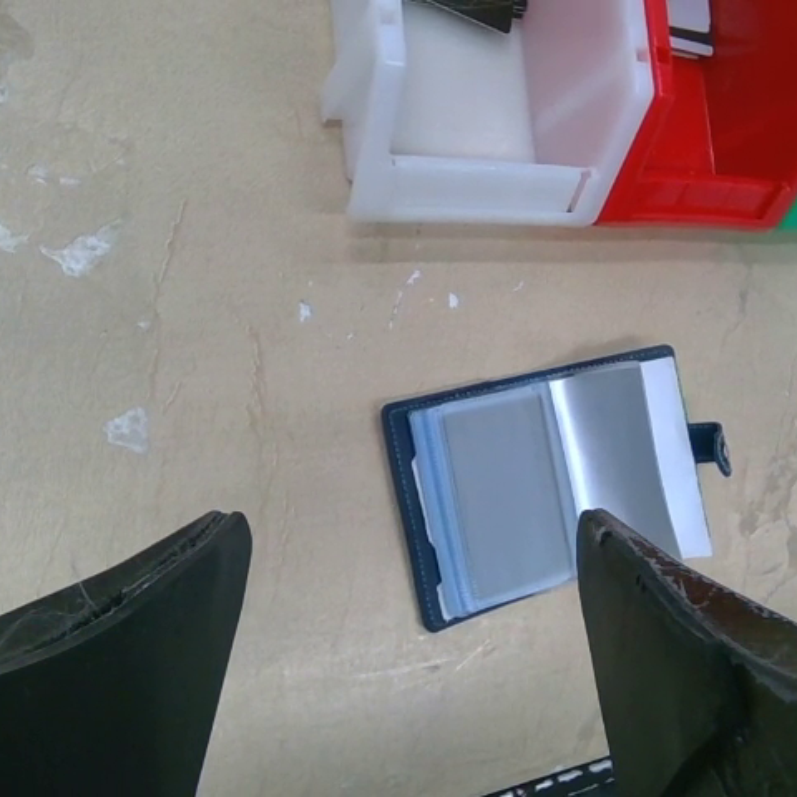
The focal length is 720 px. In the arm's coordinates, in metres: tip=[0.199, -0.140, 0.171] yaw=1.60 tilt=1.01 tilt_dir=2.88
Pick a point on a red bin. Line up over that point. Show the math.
Red bin: pixel (746, 115)
Spot straight below the gripper: (265, 506)
Offset right in the image ~ 0.244 m
Offset up in the image ~ 0.210 m
Image right, in the arm's axes = (cos(yaw), sin(yaw)) = (cos(1.60), sin(1.60)) = (-0.029, 1.000)
Image up, in the arm's axes = (-sin(yaw), cos(yaw)) = (-1.000, -0.029)
Move = offset right * image right + offset up * image up = 0.244 * (-0.029, 1.000) + 0.210 * (-1.000, -0.029) = (-0.217, 0.238) m
Target = tip + move = (0.199, -0.140) + (-0.217, 0.238) = (-0.018, 0.098) m
Length of the move = sqrt((-0.217)**2 + 0.238**2) = 0.322 m
Lined up before moving (within 0.02 m)? 0.322 >= 0.02, so no
